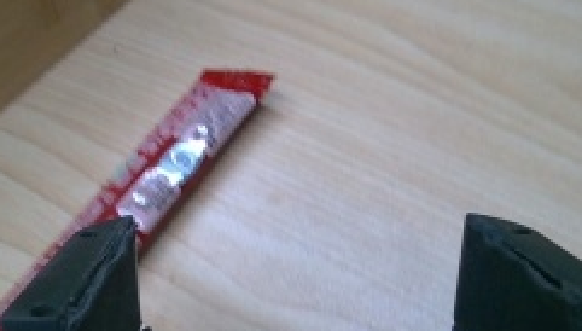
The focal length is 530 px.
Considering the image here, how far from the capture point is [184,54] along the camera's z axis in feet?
0.635

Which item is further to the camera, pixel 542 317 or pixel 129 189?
pixel 129 189

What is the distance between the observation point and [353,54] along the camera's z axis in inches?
7.55

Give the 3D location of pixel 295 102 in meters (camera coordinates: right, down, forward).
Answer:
(0.001, -0.020, 0.177)

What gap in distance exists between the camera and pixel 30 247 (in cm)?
14.4

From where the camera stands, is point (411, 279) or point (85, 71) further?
point (85, 71)

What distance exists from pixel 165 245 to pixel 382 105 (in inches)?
3.29

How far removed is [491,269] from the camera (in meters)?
0.086

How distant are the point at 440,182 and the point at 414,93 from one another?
0.037 m

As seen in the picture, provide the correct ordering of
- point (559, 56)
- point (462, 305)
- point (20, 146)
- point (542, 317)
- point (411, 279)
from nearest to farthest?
point (542, 317)
point (462, 305)
point (411, 279)
point (20, 146)
point (559, 56)

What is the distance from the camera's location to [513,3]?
0.680 ft

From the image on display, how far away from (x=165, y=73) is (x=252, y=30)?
0.037 metres

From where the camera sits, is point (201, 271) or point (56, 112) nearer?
point (201, 271)

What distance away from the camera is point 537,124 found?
0.171 metres

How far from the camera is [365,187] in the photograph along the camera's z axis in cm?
15.6

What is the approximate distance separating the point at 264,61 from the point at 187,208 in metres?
0.066

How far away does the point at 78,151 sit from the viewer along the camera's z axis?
0.545 feet

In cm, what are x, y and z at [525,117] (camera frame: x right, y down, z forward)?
(7.3, -1.5, 17.3)

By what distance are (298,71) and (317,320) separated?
0.298ft

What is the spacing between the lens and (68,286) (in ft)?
0.219

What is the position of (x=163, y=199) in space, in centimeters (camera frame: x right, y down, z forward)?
(-3.6, 0.9, 14.4)

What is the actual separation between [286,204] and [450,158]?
5.2 centimetres

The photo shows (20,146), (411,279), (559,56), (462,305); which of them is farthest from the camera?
(559,56)
